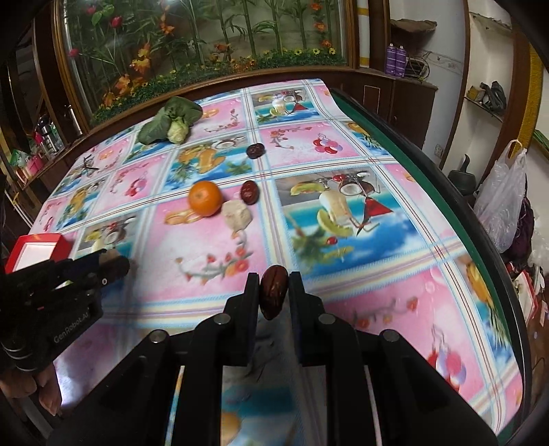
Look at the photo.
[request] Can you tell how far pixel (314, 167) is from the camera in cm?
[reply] 23.6 centimetres
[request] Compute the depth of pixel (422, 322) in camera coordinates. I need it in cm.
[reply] 11.1 centimetres
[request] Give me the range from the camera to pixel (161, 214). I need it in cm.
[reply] 21.2 centimetres
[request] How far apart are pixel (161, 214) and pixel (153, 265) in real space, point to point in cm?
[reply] 6.6 centimetres
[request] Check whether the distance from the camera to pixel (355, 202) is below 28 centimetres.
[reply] yes
